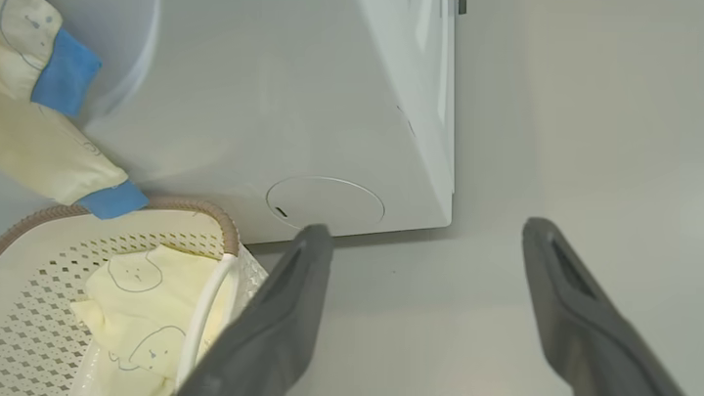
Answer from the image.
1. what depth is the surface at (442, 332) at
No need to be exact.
Approximately 0.47m.
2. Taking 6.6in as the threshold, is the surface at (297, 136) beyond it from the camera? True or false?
True.
